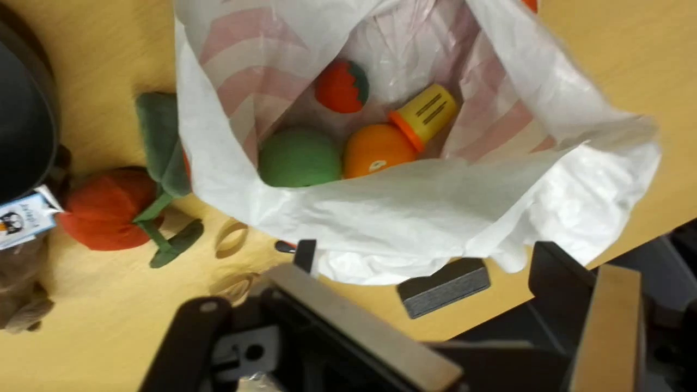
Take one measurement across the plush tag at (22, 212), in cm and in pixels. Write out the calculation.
Real size ≈ 3.3 cm
Endpoints: (16, 200), (34, 236)
Size in the image = √((34 - 16)² + (236 - 200)²) = 40 px
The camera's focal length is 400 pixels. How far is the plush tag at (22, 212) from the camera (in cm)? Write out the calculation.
Distance = focal length · real size / size in the image = 400 · 3.3 / 40 = 33.0 cm
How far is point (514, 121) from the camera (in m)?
0.38
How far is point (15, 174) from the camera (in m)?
0.33
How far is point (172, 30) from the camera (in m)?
0.33
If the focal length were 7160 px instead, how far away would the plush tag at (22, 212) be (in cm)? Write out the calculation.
Distance = focal length · real size / size in the image = 7160 · 3.3 / 40 = 590.7 cm
